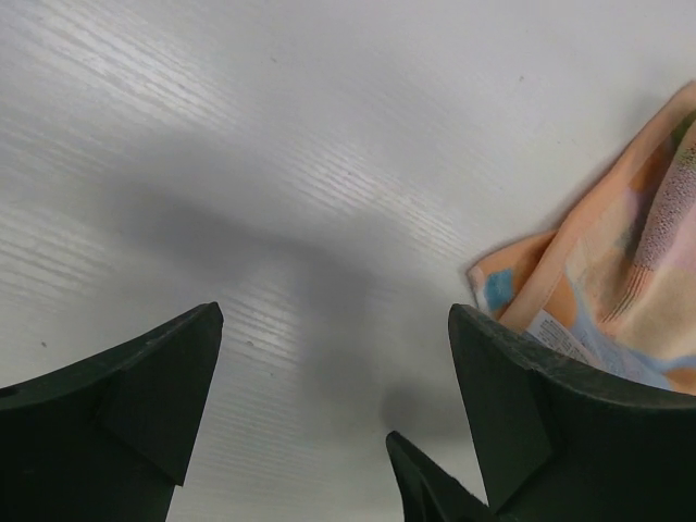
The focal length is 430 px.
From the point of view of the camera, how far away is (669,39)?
0.25 meters

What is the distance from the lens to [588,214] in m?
0.25

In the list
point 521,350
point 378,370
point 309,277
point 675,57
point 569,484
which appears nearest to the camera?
point 569,484

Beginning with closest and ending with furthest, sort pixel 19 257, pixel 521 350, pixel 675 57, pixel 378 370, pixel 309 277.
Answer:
pixel 521 350 → pixel 19 257 → pixel 309 277 → pixel 378 370 → pixel 675 57

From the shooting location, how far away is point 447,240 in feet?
0.74

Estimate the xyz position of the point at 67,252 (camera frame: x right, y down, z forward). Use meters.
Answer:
(-0.108, -0.005, 0.160)

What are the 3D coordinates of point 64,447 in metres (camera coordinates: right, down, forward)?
(-0.047, 0.030, 0.069)

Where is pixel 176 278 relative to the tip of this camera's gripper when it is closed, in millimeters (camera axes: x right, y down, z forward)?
(-67, -11, 28)

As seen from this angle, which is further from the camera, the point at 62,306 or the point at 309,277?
the point at 309,277

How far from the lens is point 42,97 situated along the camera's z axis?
0.15m

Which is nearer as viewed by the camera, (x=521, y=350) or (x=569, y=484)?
(x=569, y=484)

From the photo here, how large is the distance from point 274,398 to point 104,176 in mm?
124

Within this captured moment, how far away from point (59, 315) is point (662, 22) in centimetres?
34.5

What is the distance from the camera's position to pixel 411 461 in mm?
195

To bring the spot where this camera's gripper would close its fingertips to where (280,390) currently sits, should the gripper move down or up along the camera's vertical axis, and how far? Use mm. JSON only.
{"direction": "down", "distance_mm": 45}

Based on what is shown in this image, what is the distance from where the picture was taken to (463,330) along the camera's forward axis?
0.436 ft

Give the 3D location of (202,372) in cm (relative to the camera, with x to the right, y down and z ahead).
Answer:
(-4.6, 3.3, 13.2)

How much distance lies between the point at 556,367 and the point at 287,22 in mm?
159

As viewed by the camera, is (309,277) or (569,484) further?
(309,277)

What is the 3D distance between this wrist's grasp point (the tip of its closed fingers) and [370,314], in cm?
7.2

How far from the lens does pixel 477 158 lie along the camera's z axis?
0.722 feet

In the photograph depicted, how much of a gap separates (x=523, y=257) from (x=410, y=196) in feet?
0.28

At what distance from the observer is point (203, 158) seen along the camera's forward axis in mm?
170

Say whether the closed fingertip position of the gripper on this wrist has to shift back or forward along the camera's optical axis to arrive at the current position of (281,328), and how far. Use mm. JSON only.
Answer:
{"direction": "forward", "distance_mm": 52}

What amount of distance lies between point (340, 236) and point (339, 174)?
0.03 metres

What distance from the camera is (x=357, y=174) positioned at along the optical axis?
19.7 centimetres

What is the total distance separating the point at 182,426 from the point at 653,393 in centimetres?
11.0
